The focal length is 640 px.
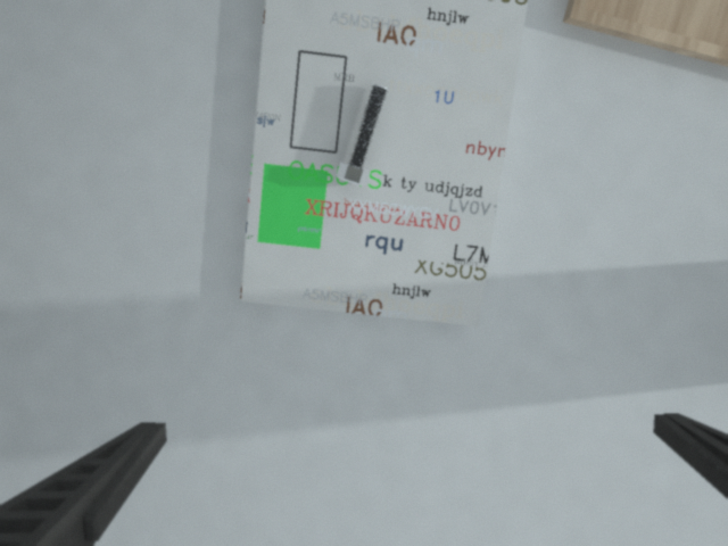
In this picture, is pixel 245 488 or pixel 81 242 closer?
pixel 81 242

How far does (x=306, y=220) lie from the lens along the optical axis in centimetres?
38.0

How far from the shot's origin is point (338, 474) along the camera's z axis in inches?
16.54

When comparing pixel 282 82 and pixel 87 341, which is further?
pixel 87 341

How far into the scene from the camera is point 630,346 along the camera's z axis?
409 mm

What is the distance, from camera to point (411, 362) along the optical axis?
407mm

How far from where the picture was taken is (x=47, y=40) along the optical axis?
0.366m

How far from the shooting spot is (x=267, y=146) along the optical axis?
1.218 feet

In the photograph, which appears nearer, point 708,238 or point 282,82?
point 282,82

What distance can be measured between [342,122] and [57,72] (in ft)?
0.547

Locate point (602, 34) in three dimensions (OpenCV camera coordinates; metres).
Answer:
(0.139, -0.139, 0.374)

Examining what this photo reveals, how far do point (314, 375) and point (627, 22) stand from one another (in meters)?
0.277

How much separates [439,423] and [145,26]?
0.299 metres

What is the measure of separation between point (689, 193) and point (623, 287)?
0.225ft

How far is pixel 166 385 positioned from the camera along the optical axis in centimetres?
40.6

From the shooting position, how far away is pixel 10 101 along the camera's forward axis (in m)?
0.372

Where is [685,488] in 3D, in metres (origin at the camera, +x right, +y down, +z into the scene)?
(0.214, 0.144, 0.429)
